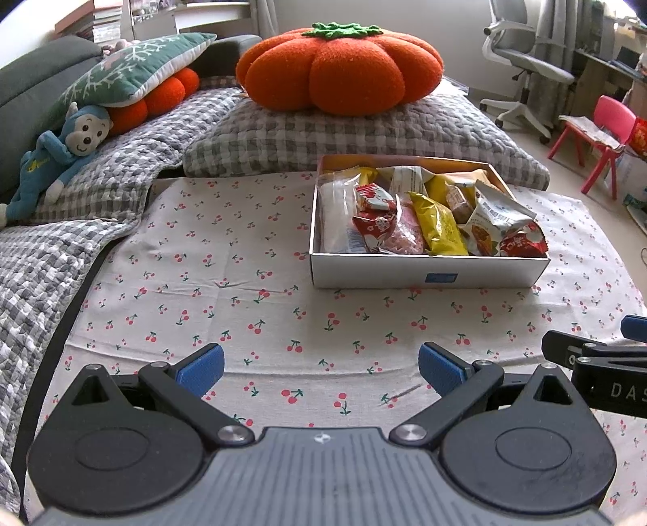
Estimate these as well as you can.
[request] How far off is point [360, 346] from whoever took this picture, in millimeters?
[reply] Point [360, 346] sits about 258 millimeters away.
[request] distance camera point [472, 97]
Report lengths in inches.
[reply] It's about 68.9 inches away.
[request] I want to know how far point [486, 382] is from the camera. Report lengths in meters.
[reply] It's 0.077 meters away.
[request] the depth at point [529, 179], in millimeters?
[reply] About 414 millimeters from the camera.
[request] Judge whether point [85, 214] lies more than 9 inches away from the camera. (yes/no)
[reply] yes
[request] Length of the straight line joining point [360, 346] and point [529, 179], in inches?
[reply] Approximately 17.0 inches.
